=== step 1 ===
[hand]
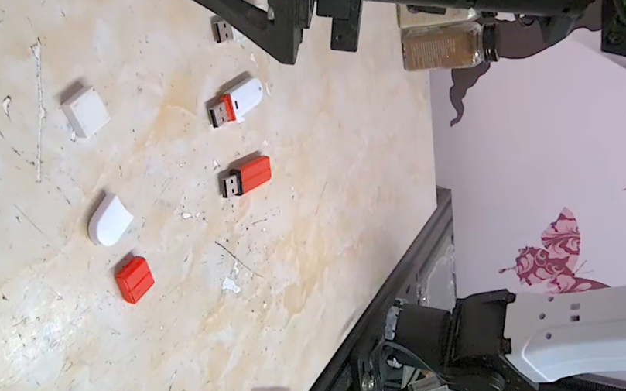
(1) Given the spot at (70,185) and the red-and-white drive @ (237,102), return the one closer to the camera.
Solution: the spot at (70,185)
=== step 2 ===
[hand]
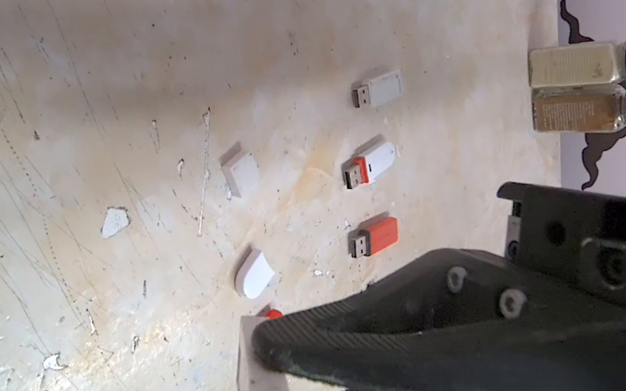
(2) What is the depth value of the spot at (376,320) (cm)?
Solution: about 13.9 cm
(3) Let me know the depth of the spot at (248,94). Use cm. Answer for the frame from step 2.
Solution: about 26.9 cm
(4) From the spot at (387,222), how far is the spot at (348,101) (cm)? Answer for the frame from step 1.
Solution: about 17.5 cm
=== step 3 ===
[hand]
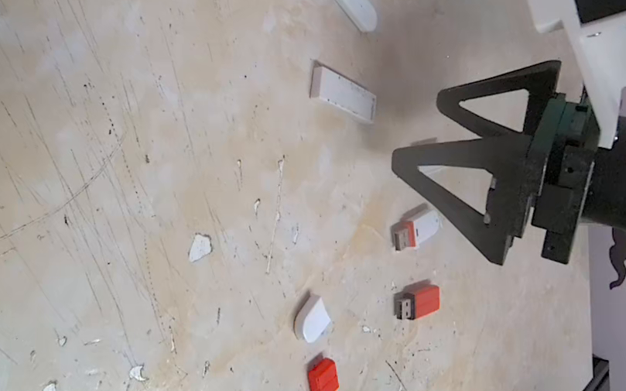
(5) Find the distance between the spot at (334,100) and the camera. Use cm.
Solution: about 30.5 cm
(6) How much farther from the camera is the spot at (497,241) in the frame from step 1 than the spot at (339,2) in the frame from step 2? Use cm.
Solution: 55.7 cm
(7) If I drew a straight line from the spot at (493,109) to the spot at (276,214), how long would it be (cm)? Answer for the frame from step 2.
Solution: about 33.8 cm
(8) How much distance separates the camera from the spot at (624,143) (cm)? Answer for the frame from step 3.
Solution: about 28.9 cm
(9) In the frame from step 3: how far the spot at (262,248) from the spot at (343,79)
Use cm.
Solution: about 11.1 cm
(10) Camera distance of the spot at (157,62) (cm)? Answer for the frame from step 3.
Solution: about 21.5 cm
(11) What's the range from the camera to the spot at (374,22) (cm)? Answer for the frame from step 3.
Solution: about 33.5 cm
